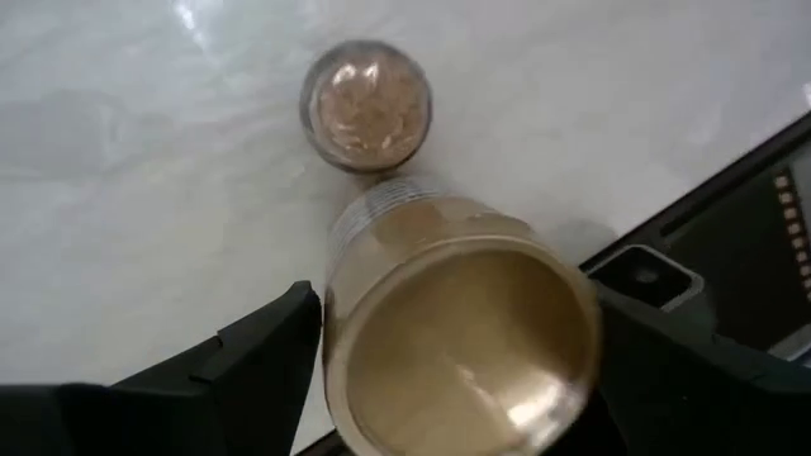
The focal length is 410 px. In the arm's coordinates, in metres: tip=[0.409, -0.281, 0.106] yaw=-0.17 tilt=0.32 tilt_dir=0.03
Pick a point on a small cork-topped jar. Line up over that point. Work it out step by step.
Small cork-topped jar: pixel (368, 104)
Going straight down, the gripper lands at: (447, 303)
Error right in the picture ≈ -0.016 m
Error up in the picture ≈ 0.051 m
Picture right, in the arm's axes = (cos(yaw), sin(yaw)) = (cos(-0.17), sin(-0.17)) = (0.986, -0.169)
Picture up, in the arm's axes = (-sin(yaw), cos(yaw)) = (0.169, 0.986)
Move = error right × picture right + error up × picture up = -0.016 × (0.986, -0.169) + 0.051 × (0.169, 0.986) = (-0.007, 0.053) m
Goal = tip + move = (0.409, -0.281) + (-0.007, 0.053) = (0.402, -0.228) m
Distance to move = √((-0.007)² + 0.053²) = 0.053 m
Already lined up (within 0.02 m)? 0.053 ≥ 0.02, so no
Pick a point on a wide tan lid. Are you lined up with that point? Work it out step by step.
Wide tan lid: pixel (463, 336)
Going straight down, the gripper lands at: (447, 303)
Error right in the picture ≈ -0.004 m
Error up in the picture ≈ 0.000 m
Picture right, in the arm's axes = (cos(yaw), sin(yaw)) = (cos(-0.17), sin(-0.17)) = (0.986, -0.169)
Picture up, in the arm's axes = (-sin(yaw), cos(yaw)) = (0.169, 0.986)
Move = error right × picture right + error up × picture up = -0.004 × (0.986, -0.169) + 0.000 × (0.169, 0.986) = (-0.004, 0.001) m
Goal = tip + move = (0.409, -0.281) + (-0.004, 0.001) = (0.405, -0.280) m
Distance to move = √((-0.004)² + 0.001²) = 0.004 m
Lined up (within 0.02 m)? 0.004 < 0.02, so yes
